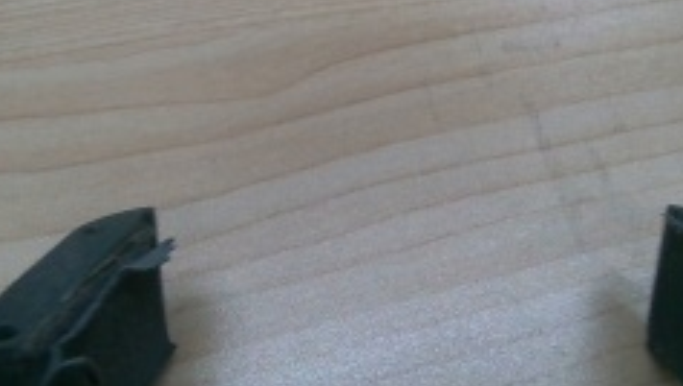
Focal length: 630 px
> Depth check: which is nearer the camera, the surface at (145, 70) or the surface at (197, 286)?
The surface at (197, 286).
> How much distance separates the camera from the surface at (468, 41)? Give it in cm.
Approximately 13.4 cm.
> Depth estimate for the surface at (315, 15), please. Give it in cm.
Approximately 13.8 cm.
> How far apart, point to point, are the surface at (468, 41) and the surface at (410, 156)? Give it in cm.
Approximately 3.2 cm.
> How far apart, point to point, are the surface at (197, 286) and the surface at (145, 70)? Give it in cm.
Approximately 5.0 cm.
> the camera and the surface at (410, 156) more than 20 cm apart? Yes or no?
No.
> In this picture, how far from the camera is the surface at (341, 254)? Give it in cm.
Approximately 11.1 cm.
> From where this photo was taken, how far away is the surface at (396, 203)? Give it in cm.
Approximately 11.6 cm.
